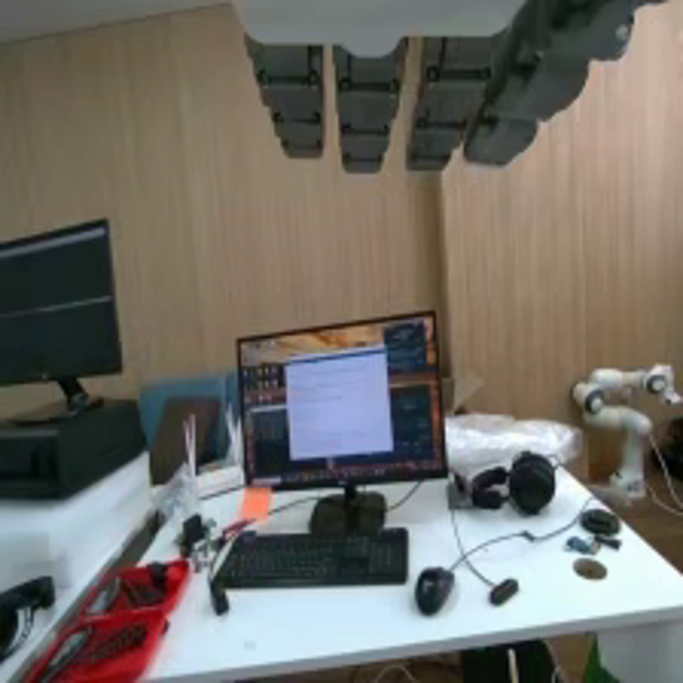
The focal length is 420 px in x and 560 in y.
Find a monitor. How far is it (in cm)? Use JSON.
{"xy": [349, 407], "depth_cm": 108.1}
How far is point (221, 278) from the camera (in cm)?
270.7
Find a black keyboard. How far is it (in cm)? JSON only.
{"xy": [278, 559], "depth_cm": 96.9}
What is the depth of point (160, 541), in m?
1.13
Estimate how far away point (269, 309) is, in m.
2.71
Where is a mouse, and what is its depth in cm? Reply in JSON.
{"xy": [434, 583], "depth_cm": 79.7}
